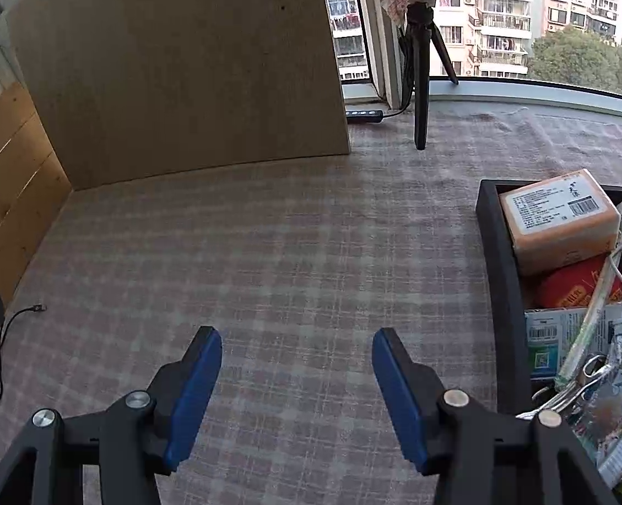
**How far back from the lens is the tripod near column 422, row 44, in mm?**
approx. 338 mm

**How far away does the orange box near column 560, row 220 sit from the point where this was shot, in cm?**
approx. 23.6 cm

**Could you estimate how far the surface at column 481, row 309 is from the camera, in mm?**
approx. 283 mm

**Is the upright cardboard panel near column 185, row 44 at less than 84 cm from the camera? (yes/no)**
yes

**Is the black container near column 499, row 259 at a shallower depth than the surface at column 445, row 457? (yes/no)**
no

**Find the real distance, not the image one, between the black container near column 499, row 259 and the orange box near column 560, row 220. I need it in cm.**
approx. 6.8 cm

